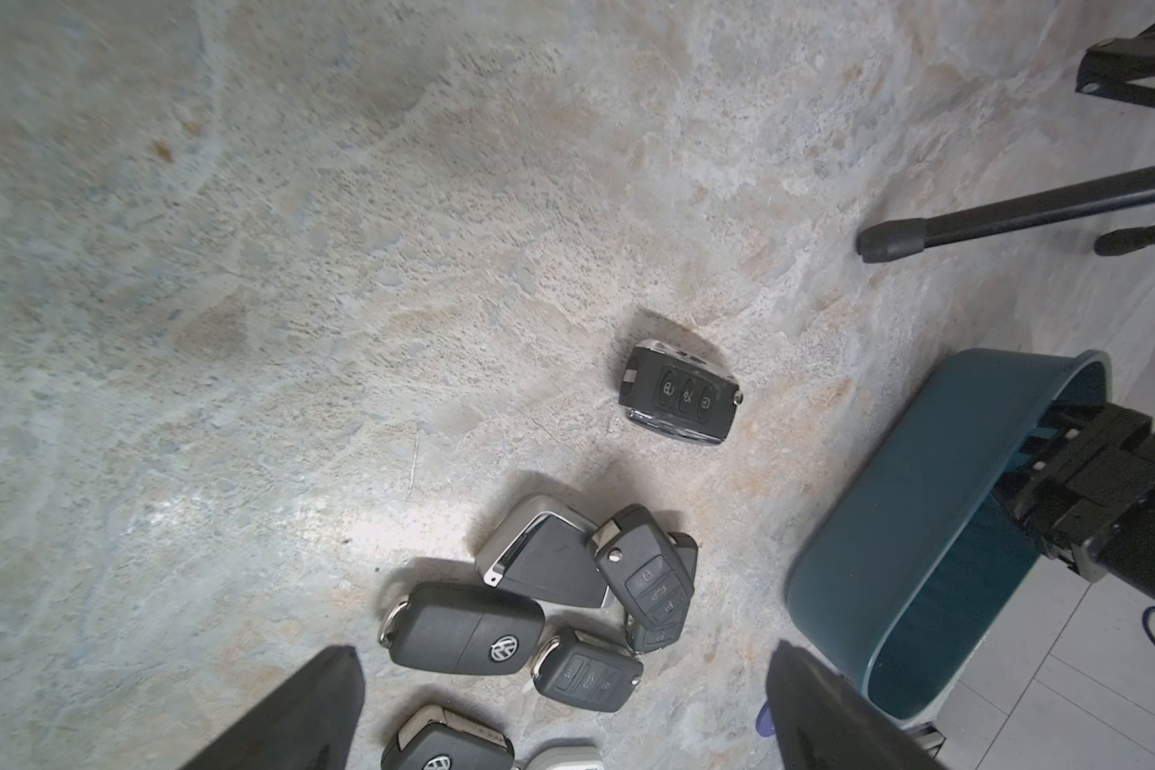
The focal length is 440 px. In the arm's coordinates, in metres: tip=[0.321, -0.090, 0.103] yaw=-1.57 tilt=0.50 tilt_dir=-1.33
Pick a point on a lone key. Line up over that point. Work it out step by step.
Lone key: pixel (680, 393)
Going straight down, the gripper lands at: (456, 474)
Offset right in the picture ≈ 0.089 m
Offset up in the picture ≈ 0.023 m
Picture right, in the arm's axes = (cos(yaw), sin(yaw)) = (cos(-1.57), sin(-1.57)) = (0.001, -1.000)
Picture up, in the arm's axes = (-sin(yaw), cos(yaw)) = (1.000, 0.001)
Move = offset right · picture right + offset up · picture up = 0.089 · (0.001, -1.000) + 0.023 · (1.000, 0.001) = (0.023, -0.089) m
New position = tip + move = (0.321, -0.090) + (0.023, -0.089) = (0.344, -0.179) m
Distance to move = √(0.023² + (-0.089)²) = 0.092 m
Lined up already (within 0.02 m)? 0.092 ≥ 0.02, so no
